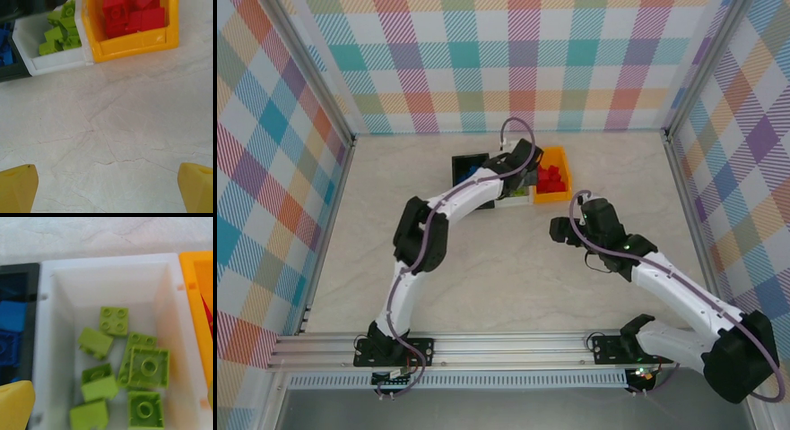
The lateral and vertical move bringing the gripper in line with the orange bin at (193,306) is 2.3 inches to the right and 1.0 inches up.
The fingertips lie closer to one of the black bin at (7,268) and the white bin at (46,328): the white bin.
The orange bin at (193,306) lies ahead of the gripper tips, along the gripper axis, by 2.4 inches.
